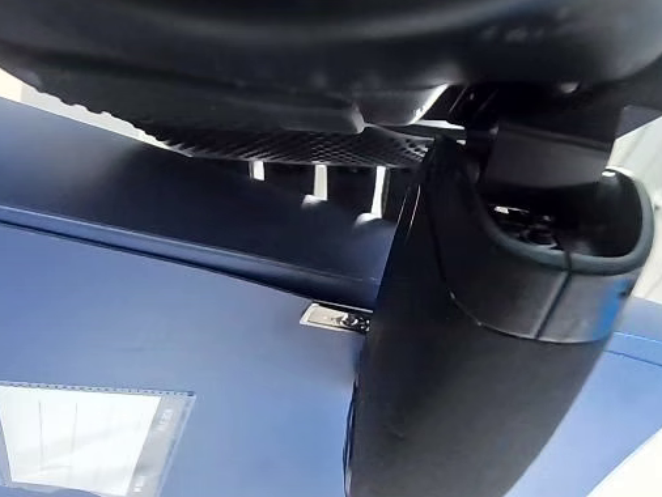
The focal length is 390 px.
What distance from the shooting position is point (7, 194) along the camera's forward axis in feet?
0.281

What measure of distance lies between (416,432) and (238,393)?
67mm

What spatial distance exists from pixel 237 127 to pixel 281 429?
97mm

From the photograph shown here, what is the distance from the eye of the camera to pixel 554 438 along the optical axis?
0.134 m

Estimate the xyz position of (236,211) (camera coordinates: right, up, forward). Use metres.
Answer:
(-0.024, 0.009, 0.101)

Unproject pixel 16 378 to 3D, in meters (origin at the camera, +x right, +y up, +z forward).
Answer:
(-0.086, -0.036, 0.110)

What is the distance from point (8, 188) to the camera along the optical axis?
8.7 centimetres

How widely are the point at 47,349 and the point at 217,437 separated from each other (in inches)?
2.12

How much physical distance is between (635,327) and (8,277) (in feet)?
0.560

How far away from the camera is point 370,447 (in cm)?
6.7

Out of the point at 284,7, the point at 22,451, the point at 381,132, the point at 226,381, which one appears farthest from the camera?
the point at 22,451

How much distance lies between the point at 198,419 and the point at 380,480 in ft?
0.232

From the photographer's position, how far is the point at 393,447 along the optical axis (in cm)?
6.3

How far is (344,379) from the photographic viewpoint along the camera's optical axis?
0.356 feet

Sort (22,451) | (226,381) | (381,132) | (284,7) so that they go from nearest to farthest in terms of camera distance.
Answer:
(284,7) < (381,132) < (226,381) < (22,451)

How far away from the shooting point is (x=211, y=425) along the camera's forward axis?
120 millimetres

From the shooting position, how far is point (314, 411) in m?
0.116

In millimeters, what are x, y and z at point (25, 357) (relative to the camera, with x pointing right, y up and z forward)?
(-79, -29, 105)

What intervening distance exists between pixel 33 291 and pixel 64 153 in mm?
34

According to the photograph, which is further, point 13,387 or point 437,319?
point 13,387

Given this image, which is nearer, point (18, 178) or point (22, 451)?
point (18, 178)

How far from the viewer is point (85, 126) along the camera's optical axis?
0.111 metres

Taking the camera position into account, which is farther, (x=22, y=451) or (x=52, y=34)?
(x=22, y=451)
